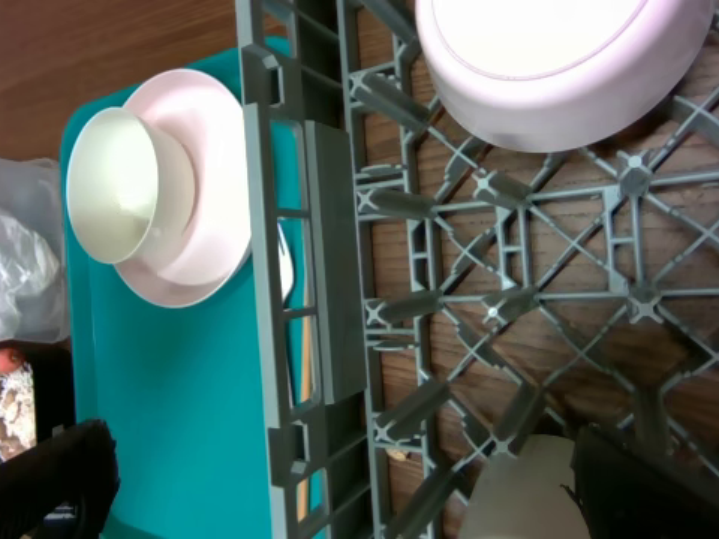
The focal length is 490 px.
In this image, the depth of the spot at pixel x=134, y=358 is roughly 43.8 centimetres.
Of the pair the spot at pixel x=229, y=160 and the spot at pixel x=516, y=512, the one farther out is the spot at pixel x=229, y=160.
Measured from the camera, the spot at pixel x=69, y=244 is 46.0 centimetres away.
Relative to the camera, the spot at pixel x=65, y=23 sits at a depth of 47.8 centimetres.
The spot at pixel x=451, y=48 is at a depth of 19.3 centimetres.
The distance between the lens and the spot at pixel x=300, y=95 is 26.7 centimetres.
